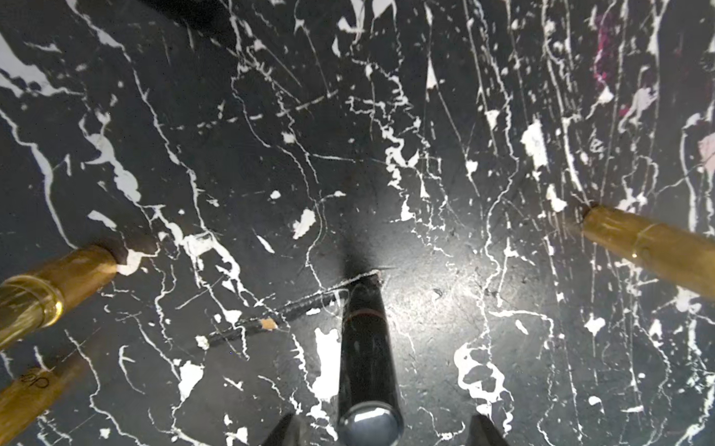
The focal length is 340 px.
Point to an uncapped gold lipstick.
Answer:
(9,309)

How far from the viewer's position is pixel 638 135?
150 mm

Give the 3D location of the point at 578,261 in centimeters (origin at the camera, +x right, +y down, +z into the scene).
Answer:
(11.6, 1.9, 16.6)

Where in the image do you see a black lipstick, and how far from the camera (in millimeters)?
(368,361), 111 millimeters

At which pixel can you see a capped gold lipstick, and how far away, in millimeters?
[677, 256], 112 millimeters

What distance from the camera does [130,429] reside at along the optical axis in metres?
0.187

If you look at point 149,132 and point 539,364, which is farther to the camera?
point 539,364

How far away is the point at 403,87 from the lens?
14.6 cm

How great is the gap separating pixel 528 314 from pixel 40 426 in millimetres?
260

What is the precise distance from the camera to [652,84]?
0.145 metres

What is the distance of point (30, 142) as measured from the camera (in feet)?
0.497

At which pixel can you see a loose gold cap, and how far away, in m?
(9, 413), 0.159 m

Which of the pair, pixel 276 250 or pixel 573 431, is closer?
pixel 276 250

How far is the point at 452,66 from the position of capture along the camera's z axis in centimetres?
14.4

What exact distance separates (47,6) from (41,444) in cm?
19.7

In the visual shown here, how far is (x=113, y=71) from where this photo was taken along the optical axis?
5.70 inches

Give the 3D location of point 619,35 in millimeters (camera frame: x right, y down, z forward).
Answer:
(113, -76, 140)

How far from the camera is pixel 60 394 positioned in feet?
0.597

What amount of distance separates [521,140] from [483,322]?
8.9 cm

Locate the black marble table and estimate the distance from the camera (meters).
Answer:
[441, 129], 0.150 meters

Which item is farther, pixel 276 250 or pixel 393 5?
pixel 276 250

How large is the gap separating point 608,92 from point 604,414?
17.8cm
